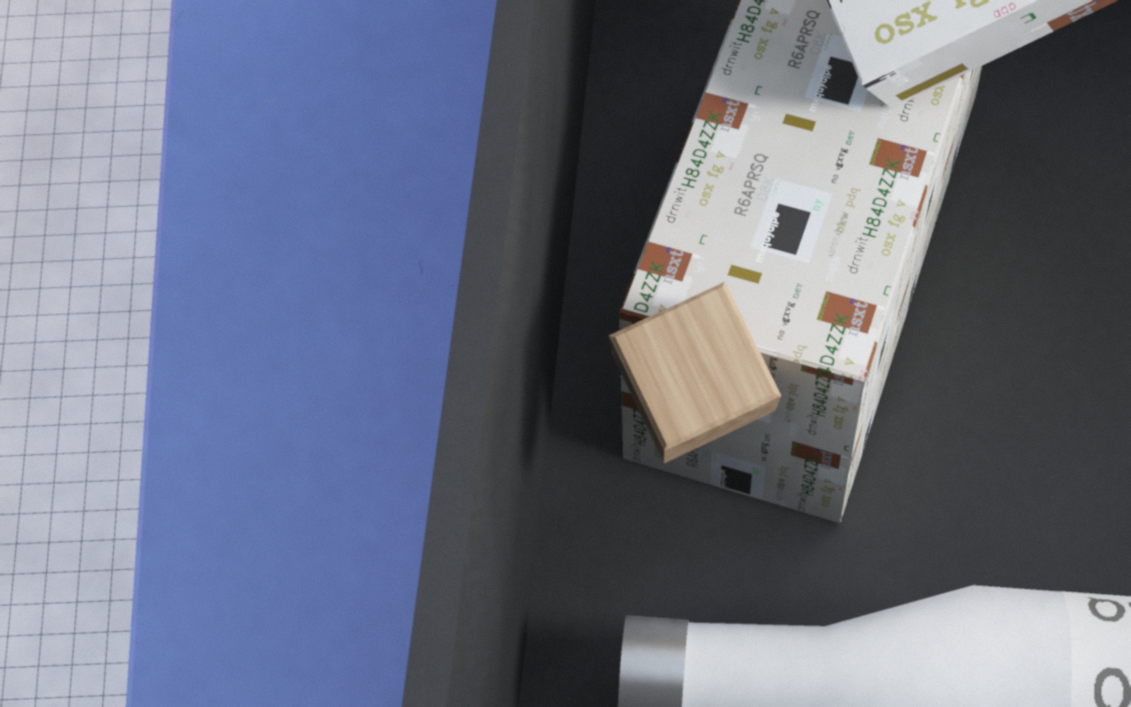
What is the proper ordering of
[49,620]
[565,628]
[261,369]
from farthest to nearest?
1. [49,620]
2. [261,369]
3. [565,628]

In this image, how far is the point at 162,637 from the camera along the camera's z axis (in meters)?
0.662

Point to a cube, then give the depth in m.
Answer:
(694, 372), 0.565 m

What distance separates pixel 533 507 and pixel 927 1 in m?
0.180

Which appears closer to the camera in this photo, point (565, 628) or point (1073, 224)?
point (565, 628)

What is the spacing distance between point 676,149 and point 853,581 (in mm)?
159

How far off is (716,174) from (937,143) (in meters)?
0.061

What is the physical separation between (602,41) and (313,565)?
205mm

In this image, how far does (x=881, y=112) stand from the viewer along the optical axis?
2.058ft

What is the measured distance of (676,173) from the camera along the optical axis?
24.41 inches

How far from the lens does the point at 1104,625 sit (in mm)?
590

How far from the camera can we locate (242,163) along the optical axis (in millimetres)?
740

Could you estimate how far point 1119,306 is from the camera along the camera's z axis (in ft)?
2.296

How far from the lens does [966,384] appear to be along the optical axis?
689 millimetres

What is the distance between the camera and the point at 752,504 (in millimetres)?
672

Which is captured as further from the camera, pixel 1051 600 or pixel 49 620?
pixel 49 620

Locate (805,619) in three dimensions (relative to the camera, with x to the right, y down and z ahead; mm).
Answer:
(69, 77, 655)

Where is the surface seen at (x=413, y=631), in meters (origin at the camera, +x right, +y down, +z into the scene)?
(-0.032, 0.059, 0.478)
